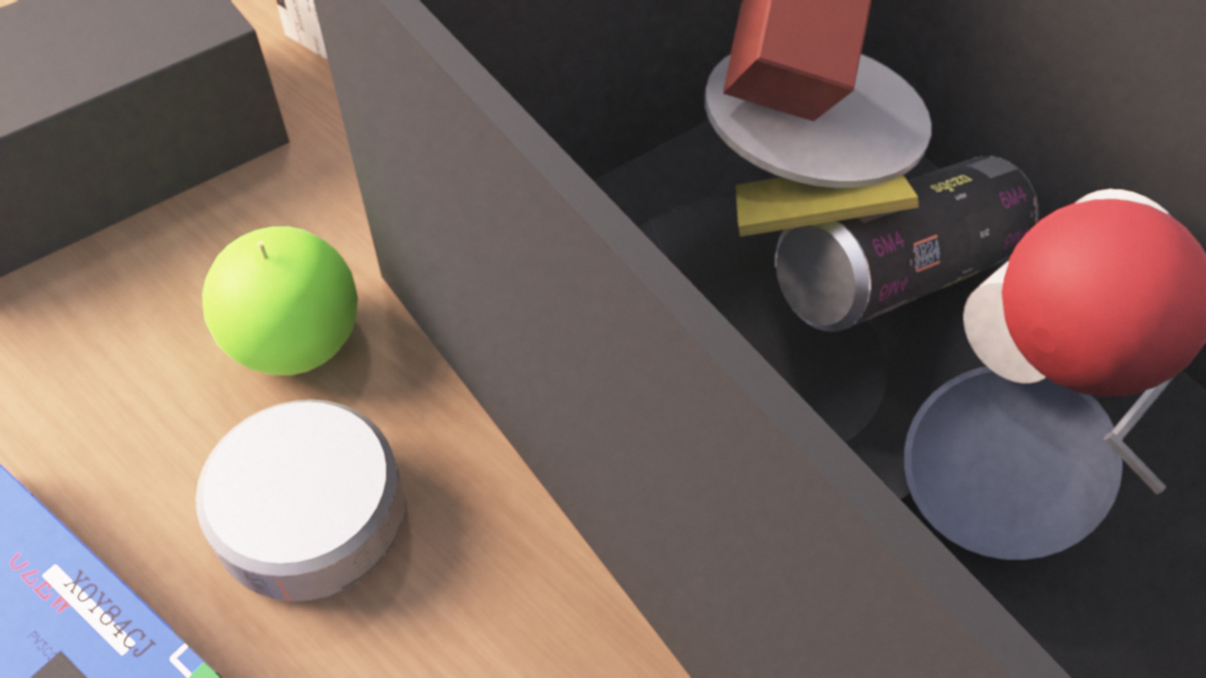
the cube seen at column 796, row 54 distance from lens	48cm
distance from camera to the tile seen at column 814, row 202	50cm
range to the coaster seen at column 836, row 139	52cm
